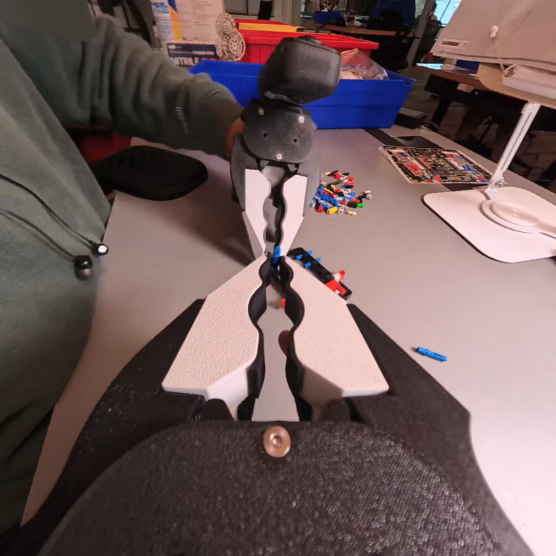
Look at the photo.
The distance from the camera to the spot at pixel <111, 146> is 29.7 in.
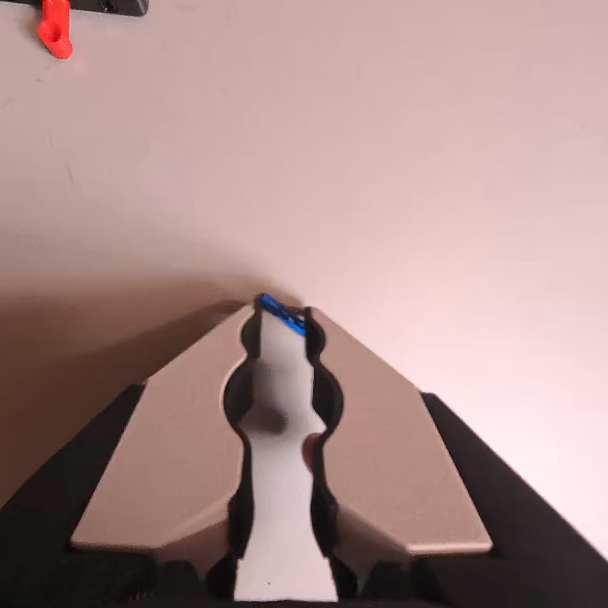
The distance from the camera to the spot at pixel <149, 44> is 6.0 in.
